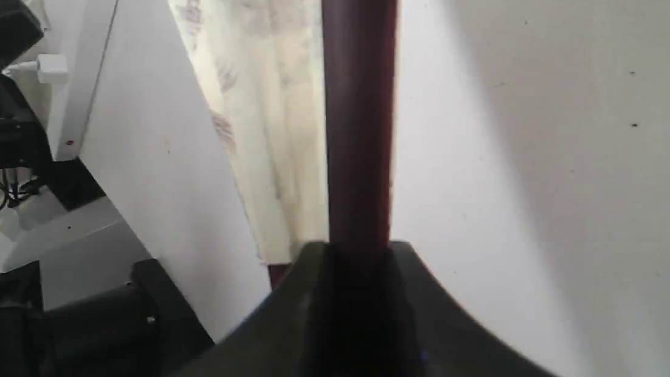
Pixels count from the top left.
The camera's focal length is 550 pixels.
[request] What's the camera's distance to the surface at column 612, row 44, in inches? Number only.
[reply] 6.6
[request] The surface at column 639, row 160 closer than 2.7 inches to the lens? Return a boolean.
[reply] False
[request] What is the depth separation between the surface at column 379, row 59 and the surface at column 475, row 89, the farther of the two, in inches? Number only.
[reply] 5.1
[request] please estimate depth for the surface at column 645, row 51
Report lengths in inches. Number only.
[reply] 6.3
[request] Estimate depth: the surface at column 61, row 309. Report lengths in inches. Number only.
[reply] 20.3
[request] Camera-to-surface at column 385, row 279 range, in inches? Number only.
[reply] 4.1
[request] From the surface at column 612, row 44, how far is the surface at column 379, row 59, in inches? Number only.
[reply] 4.6
